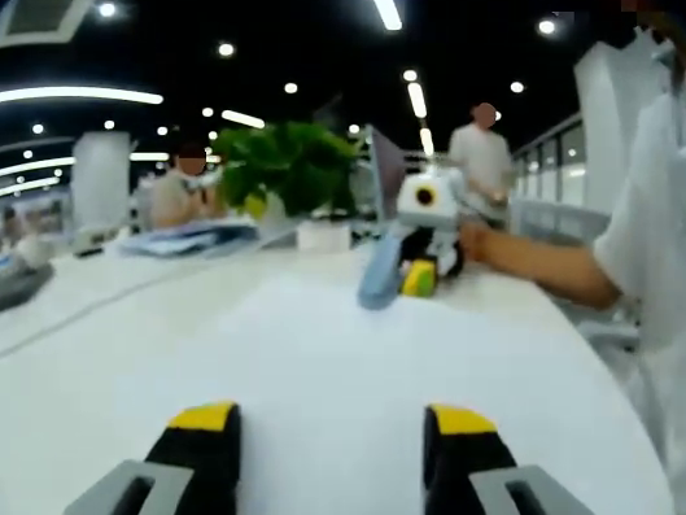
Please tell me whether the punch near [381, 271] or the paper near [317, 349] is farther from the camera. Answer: The punch.
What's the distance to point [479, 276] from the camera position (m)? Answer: 0.356m.
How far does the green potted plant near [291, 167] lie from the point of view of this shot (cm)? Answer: 46.7cm.
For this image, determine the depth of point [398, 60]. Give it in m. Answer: 3.029m.
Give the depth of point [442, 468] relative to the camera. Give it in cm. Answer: 6.0cm.
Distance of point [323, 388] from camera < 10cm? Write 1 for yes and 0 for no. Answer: 0
